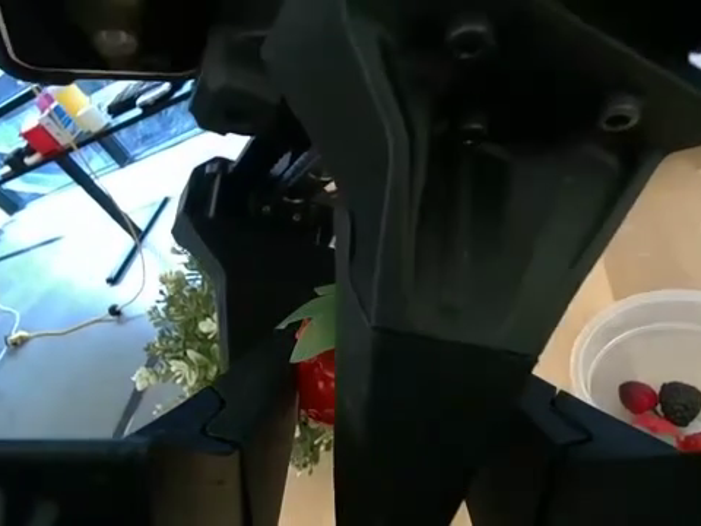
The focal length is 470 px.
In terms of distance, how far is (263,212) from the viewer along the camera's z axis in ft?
0.496

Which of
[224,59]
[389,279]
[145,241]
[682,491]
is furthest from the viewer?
[145,241]

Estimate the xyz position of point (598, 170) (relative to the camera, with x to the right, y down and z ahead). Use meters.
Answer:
(0.035, -0.013, 0.069)

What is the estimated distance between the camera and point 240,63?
12.2 centimetres

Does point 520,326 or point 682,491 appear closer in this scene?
point 682,491

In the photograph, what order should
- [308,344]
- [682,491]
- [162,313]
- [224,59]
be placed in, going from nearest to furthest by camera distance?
[682,491], [308,344], [224,59], [162,313]

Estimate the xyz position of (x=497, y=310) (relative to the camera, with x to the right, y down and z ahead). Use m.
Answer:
(0.020, 0.007, 0.067)

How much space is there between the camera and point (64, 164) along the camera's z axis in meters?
2.497

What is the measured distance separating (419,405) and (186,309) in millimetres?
227

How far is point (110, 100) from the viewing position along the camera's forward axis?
2.090 m

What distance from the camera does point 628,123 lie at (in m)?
0.065

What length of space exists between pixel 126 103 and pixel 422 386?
2216 millimetres

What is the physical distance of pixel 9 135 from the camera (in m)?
3.718

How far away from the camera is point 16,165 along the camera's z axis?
2.173 metres

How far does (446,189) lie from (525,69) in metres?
0.018

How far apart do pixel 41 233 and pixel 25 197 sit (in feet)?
2.475

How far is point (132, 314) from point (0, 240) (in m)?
2.842

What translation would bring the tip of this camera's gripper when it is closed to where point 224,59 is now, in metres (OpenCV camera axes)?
(-0.038, -0.073, 0.012)

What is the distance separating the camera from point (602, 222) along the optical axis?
6.9 centimetres

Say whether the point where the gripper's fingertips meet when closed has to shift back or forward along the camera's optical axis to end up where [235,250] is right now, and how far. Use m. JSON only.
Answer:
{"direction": "forward", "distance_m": 0.031}

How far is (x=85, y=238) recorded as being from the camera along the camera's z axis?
130.99 inches

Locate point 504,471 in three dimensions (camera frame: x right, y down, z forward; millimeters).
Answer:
(23, 31, 72)

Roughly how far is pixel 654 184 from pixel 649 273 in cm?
10.9

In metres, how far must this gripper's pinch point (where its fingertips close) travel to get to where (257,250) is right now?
0.053

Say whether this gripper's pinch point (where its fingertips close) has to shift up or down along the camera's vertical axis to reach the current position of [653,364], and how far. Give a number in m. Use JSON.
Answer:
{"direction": "down", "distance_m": 0.041}

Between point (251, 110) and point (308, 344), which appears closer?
point (308, 344)

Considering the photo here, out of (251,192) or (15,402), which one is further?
(15,402)
